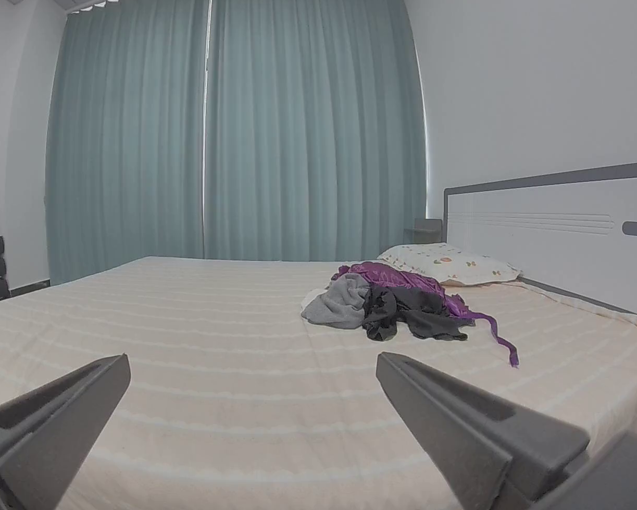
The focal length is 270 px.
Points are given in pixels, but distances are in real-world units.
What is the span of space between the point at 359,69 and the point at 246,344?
2.103 metres

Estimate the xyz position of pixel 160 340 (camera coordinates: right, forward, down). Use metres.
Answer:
(-0.350, 0.535, 0.206)

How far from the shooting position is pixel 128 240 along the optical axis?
1.811 m

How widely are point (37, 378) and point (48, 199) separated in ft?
8.076

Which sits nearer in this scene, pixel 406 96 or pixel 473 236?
pixel 473 236

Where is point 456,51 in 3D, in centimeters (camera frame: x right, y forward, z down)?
(92.8, 136.7, -121.1)

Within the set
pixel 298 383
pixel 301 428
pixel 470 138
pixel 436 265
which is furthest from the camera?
pixel 470 138

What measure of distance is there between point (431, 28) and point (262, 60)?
4.229 feet

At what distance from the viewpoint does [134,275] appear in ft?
3.447

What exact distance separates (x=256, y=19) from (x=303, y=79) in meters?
0.688

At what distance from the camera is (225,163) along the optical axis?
181.8 centimetres

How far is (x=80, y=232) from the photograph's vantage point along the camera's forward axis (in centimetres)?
173.5

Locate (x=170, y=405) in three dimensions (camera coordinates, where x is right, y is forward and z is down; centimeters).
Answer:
(-21.6, 34.9, 24.1)

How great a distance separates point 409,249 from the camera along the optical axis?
60.11 inches

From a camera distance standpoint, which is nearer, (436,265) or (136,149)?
(436,265)

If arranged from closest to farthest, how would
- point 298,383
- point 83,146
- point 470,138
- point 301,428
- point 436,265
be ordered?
point 301,428
point 298,383
point 436,265
point 470,138
point 83,146

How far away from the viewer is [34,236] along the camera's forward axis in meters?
1.540

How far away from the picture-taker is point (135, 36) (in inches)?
59.91

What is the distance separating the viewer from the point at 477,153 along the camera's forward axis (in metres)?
1.397

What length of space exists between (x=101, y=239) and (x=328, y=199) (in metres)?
1.893

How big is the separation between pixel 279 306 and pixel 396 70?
2.040 meters

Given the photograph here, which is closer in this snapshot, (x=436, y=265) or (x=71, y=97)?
(x=436, y=265)

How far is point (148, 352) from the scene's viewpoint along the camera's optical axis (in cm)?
47.9
